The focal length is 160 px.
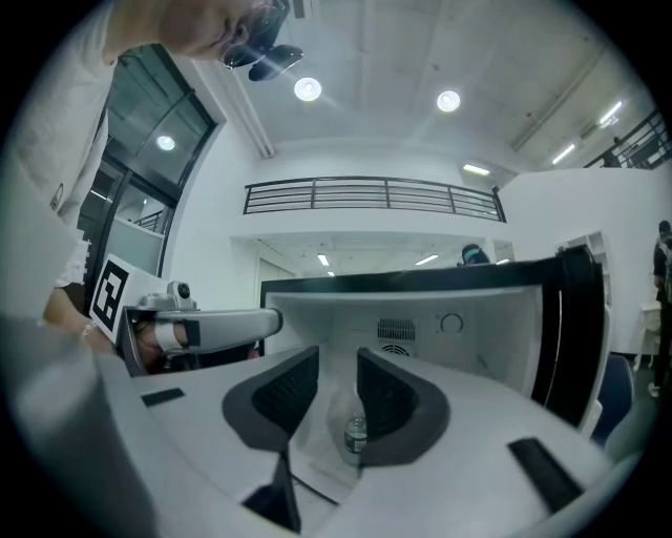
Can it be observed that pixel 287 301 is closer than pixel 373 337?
Yes

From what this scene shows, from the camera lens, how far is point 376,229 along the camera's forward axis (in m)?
2.777

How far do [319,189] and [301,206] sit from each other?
0.545 meters

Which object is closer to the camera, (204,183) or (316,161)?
(204,183)

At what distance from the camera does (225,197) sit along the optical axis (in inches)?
102.18

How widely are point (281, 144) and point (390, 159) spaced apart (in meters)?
2.846

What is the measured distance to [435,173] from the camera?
128.83 inches

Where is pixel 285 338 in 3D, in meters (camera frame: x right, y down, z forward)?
(-0.110, 0.142, 0.303)

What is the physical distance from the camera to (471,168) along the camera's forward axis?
147.53 inches

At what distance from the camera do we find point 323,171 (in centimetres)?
328.4

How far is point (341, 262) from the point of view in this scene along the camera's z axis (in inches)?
243.13

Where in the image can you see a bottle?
(356,436)

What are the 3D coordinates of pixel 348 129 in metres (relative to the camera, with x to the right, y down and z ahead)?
(0.235, -3.444, 3.106)

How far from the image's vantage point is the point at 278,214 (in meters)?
2.903

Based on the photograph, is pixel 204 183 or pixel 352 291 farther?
pixel 204 183

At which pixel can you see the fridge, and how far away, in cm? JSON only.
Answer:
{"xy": [420, 316], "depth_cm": 31.8}

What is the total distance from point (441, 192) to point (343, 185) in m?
2.313

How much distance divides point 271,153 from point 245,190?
1301 mm

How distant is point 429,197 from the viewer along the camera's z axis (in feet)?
10.179
